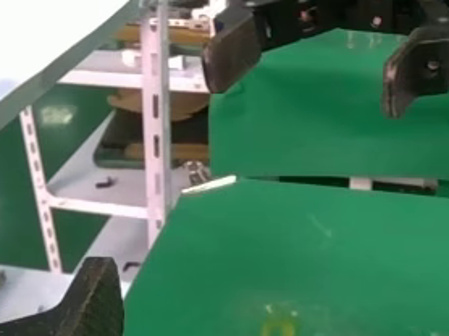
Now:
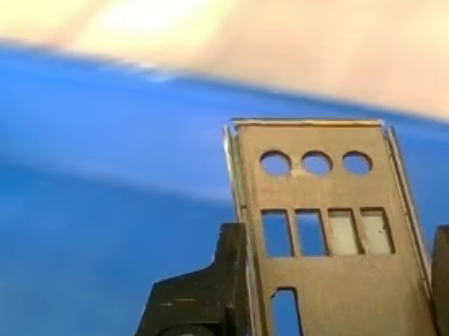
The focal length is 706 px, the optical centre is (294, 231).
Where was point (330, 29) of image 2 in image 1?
out of view
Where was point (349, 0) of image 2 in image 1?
out of view
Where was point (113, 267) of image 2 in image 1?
out of view
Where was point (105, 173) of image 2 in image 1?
out of view
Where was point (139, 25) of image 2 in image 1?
out of view
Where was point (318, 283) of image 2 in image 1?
out of view
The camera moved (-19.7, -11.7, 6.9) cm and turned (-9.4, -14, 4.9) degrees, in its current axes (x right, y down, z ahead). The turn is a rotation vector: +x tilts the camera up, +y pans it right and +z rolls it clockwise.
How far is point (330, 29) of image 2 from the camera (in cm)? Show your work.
Same point in image 1: out of view, so can't triangulate
Estimated depth ≈ 48.3 cm
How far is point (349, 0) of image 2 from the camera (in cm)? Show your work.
Same point in image 1: out of view, so can't triangulate
Estimated depth ≈ 50.7 cm
